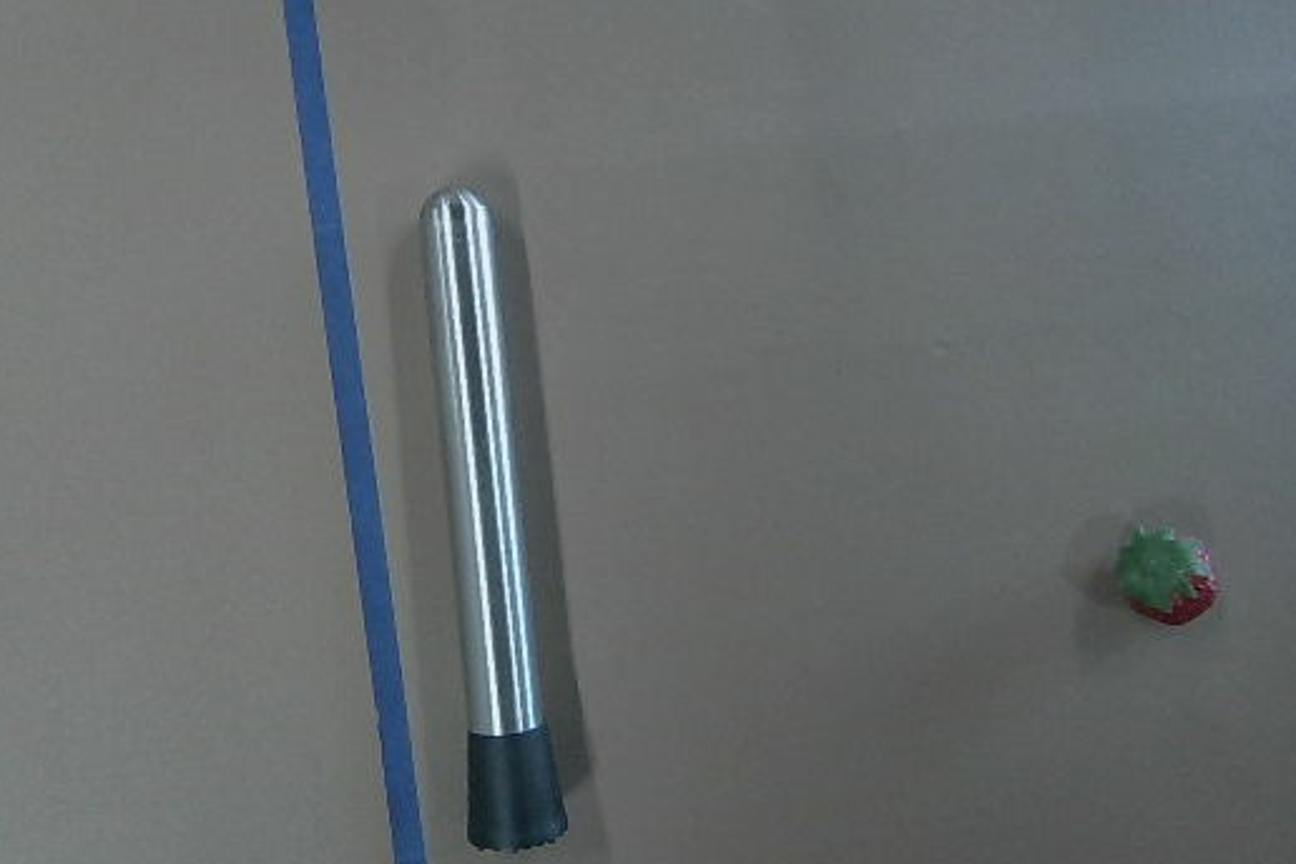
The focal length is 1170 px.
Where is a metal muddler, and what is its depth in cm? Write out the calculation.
Position in the image: (513, 794)
Edge pixels: (469, 192), (518, 846)
Apparent size = √((518 - 469)² + (846 - 192)²) = 656 px
Physical size ≈ 20.7 cm
Depth = focal length · physical size / apparent size = 1170 · 20.7 / 656 = 36.9 cm
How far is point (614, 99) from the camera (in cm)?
39.8
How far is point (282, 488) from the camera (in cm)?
37.9
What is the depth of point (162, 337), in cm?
37.5
